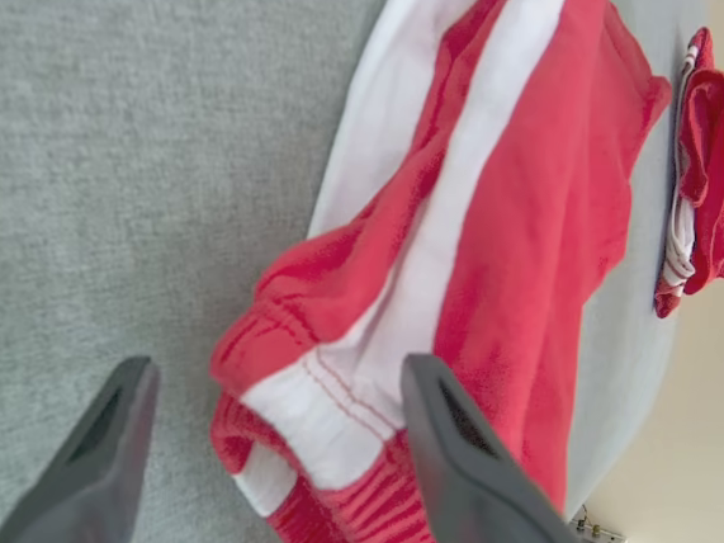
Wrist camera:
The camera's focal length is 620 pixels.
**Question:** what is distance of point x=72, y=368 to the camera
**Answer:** about 11.6 centimeters

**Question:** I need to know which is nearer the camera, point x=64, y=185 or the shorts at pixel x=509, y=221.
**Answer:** point x=64, y=185

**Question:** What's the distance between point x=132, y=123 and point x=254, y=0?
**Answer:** about 4.5 centimeters

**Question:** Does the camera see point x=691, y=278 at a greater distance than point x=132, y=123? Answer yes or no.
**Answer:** yes

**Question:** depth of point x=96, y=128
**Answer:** about 11.5 centimeters

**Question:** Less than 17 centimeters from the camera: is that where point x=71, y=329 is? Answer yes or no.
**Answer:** yes

